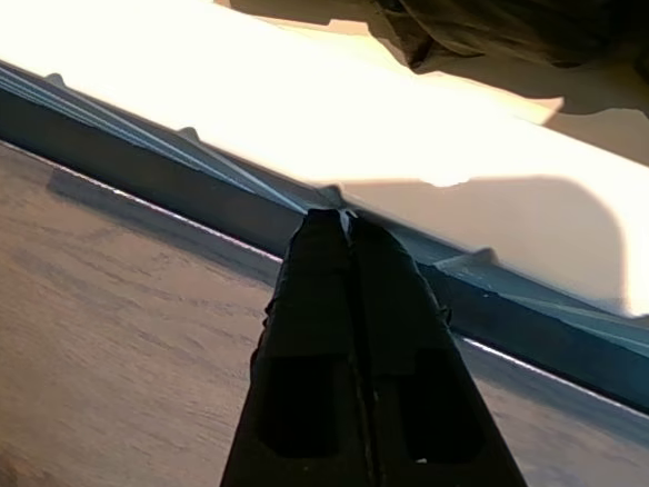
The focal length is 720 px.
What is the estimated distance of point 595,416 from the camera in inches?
20.21

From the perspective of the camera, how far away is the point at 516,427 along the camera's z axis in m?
0.518

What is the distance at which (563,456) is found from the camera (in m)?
0.511

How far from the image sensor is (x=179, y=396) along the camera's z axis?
542 mm

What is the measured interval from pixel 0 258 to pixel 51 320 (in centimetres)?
6.6

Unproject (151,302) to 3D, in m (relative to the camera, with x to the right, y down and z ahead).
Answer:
(-0.135, 0.046, 0.546)

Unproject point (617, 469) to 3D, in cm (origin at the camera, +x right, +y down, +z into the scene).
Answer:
(20.4, 15.9, 50.8)

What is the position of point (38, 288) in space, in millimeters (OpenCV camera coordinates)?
(-228, 36, 554)

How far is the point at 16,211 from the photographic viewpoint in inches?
21.97

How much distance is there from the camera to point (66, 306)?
552 millimetres

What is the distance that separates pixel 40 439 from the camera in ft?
1.805

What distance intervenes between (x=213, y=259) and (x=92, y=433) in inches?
6.60

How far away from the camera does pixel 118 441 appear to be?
0.545 m

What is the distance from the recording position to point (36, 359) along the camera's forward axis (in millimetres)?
553
